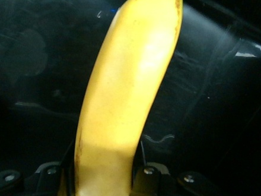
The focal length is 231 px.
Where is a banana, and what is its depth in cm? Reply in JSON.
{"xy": [127, 84], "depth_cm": 10.6}
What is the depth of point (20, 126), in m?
0.19
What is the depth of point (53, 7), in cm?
16.0
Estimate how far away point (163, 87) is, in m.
0.18
